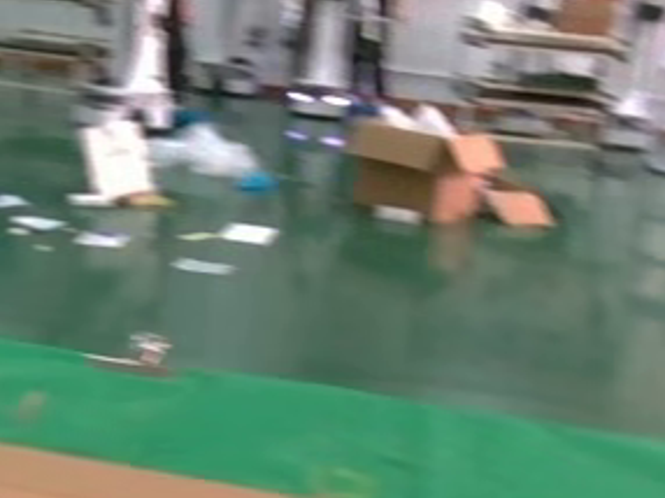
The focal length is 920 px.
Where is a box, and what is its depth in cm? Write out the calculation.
Position in the image: (422, 171)
Endpoints: (358, 166), (483, 181)
Size in pixels = √((483 − 358)² + (181 − 166)²) = 126 px
Real size ≈ 56.1 cm
Distance = focal length × real size ÷ size in pixels = 920 × 56.1 ÷ 126 = 409.6 cm
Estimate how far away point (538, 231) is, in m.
4.130
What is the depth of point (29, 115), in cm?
505.9
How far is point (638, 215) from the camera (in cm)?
444.8
